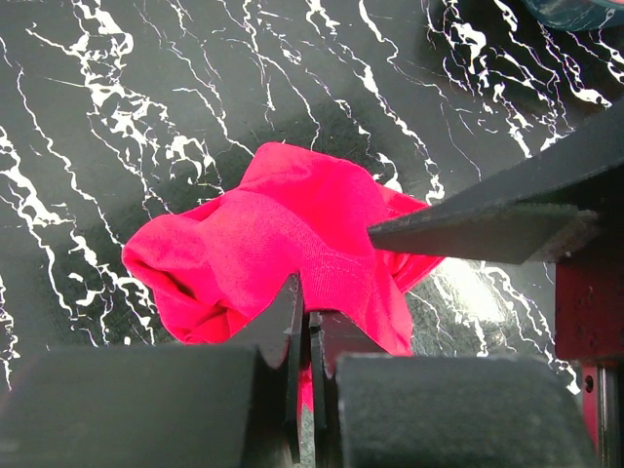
farther from camera: the spot at [518, 317] or the spot at [494, 214]? Probably the spot at [518, 317].
I need to know if the spot at [496, 197] is closer than 8 cm to the camera. (Y/N) N
I'd like to know the distance between the spot at [302, 105] and the spot at [494, 214]. Looks like 27.7 cm.
Checking: how far is the spot at [265, 96] from the spot at [518, 317]? Straight line: 31.6 cm.
